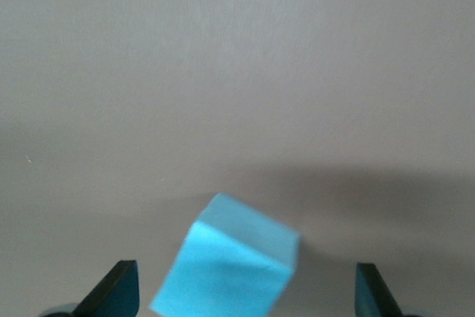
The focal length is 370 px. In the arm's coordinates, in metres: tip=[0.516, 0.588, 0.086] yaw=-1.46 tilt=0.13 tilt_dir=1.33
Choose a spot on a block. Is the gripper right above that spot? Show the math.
Block: at (232, 268)
Going straight down, the gripper lands at: (275, 211)
Error right in the picture ≈ -0.018 m
Error up in the picture ≈ -0.016 m
Picture right, in the arm's axes = (cos(yaw), sin(yaw)) = (cos(-1.46), sin(-1.46)) = (0.111, -0.994)
Picture up, in the arm's axes = (-sin(yaw), cos(yaw)) = (0.994, 0.111)
Move = error right · picture right + error up · picture up = -0.018 · (0.111, -0.994) + (-0.016) · (0.994, 0.111) = (-0.018, 0.016) m
Goal = tip + move = (0.516, 0.588) + (-0.018, 0.016) = (0.498, 0.604) m
Distance to move = √((-0.018)² + 0.016²) = 0.024 m
Lined up (within 0.02 m)? 0.024 ≥ 0.02, so no
